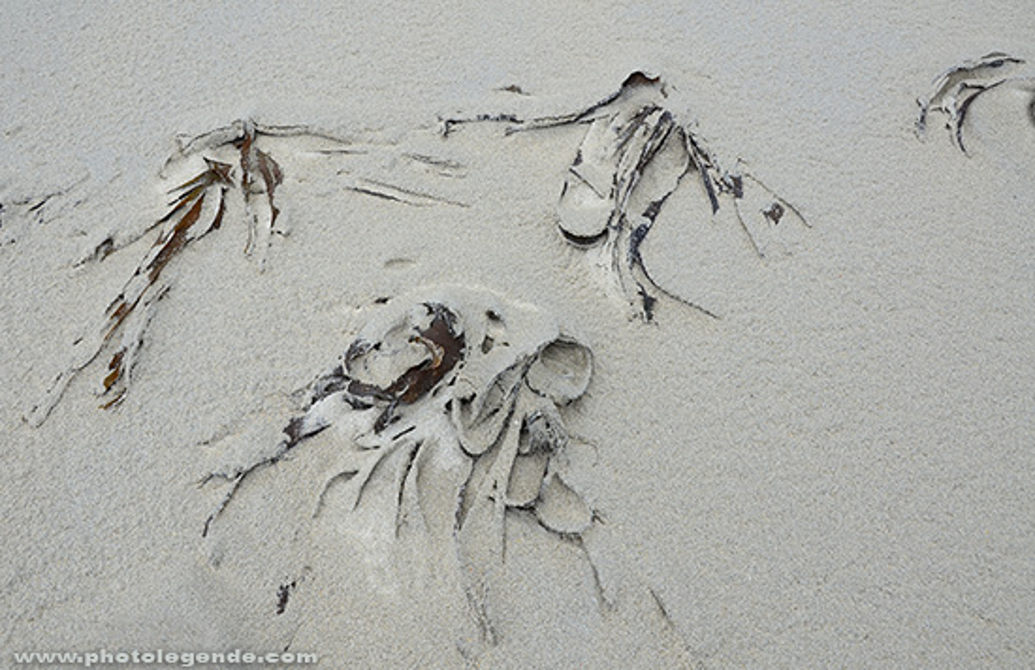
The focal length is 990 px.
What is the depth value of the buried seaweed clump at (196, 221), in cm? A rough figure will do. About 179cm
